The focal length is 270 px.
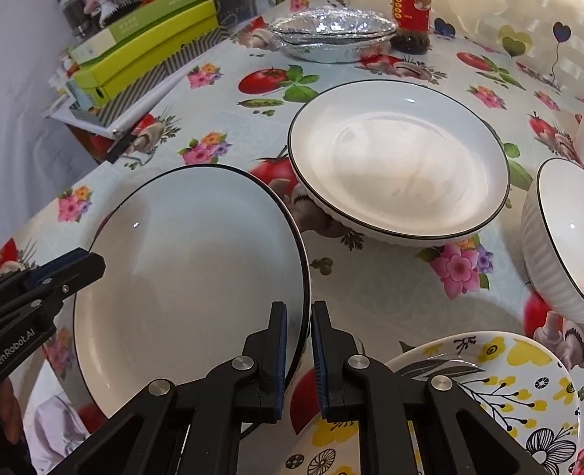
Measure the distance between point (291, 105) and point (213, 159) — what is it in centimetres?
10.4

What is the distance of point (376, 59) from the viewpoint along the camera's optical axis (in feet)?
0.999

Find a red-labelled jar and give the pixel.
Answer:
(411, 7)

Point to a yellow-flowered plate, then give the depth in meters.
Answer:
(491, 393), 0.102 meters

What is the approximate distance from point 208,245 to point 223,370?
103mm

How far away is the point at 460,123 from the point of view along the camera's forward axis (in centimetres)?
19.3

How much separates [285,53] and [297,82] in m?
0.108

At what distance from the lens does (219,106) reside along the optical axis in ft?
0.955

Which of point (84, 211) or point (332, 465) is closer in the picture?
point (332, 465)

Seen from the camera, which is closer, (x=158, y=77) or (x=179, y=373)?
(x=179, y=373)

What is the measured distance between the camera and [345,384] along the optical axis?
0.231 ft

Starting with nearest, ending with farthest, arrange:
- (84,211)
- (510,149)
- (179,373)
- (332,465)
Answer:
1. (332,465)
2. (179,373)
3. (510,149)
4. (84,211)

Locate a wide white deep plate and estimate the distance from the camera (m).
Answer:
(400, 160), 0.208 m

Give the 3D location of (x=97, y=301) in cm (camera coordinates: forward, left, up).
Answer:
(16.0, 14.5, -4.8)

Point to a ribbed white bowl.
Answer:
[579,240]

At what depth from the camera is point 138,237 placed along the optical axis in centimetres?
17.6

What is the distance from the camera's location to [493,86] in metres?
0.260

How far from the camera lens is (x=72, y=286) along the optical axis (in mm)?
126

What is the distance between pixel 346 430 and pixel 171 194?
0.579 feet

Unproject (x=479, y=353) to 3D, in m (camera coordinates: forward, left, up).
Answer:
(0.097, -0.089, -0.055)

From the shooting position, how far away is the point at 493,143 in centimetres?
16.7
